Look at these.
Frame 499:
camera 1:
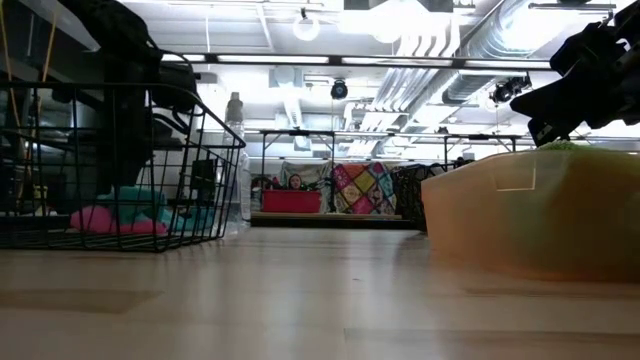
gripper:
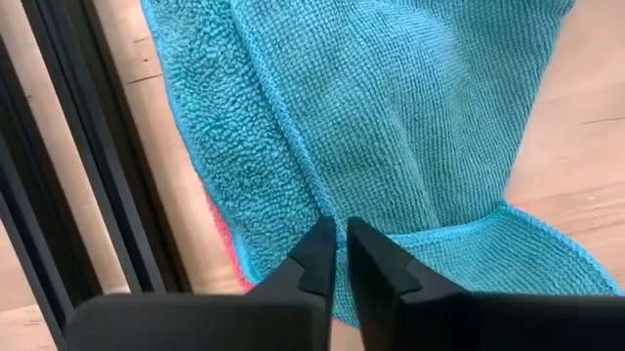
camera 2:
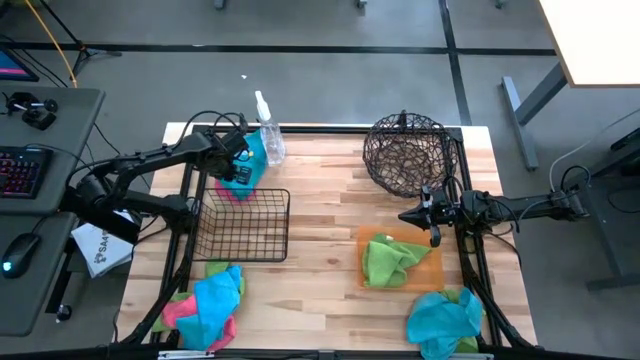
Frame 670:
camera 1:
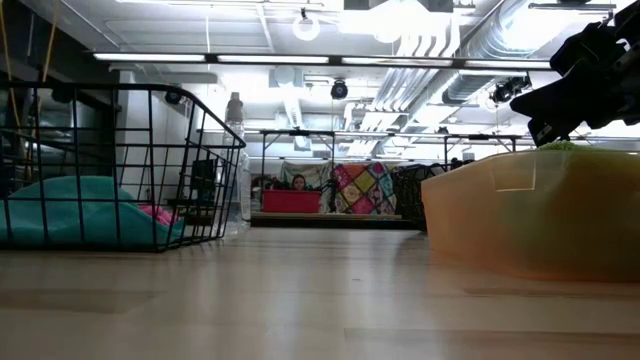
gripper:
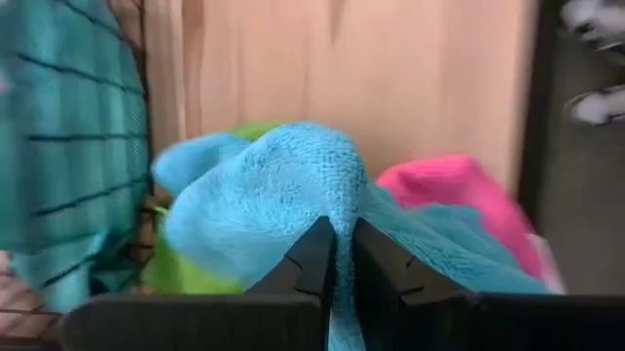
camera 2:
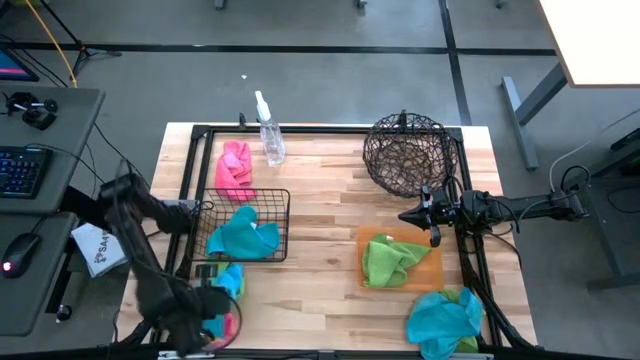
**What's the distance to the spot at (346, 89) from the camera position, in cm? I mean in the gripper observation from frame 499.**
11.6 centimetres

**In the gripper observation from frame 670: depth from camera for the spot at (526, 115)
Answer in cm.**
21.6 centimetres

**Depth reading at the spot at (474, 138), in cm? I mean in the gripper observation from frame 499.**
13.6 centimetres

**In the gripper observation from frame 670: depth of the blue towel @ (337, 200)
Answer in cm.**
9.6 centimetres

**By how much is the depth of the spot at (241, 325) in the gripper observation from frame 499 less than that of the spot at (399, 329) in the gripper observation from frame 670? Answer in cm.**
2.5 centimetres

